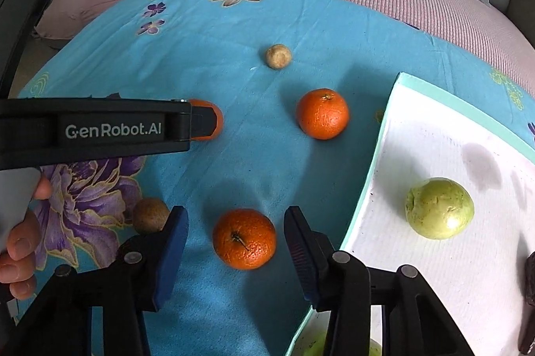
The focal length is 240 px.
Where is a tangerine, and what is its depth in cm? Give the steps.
Location: (245, 235)
Edge pixels: (212, 239), (276, 239)
Span in pixels = 276 - 212 = 64 px
Actual span ~ 3.5 cm
Depth = focal length * actual span / span in pixels = 240 * 3.5 / 64 = 13.1 cm
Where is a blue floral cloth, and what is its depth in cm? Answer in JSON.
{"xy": [196, 40], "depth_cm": 26.2}
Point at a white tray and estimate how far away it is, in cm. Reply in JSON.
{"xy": [432, 134], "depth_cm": 15.1}
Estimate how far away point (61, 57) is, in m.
0.310
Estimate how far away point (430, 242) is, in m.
0.112
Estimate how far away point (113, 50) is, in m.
0.287
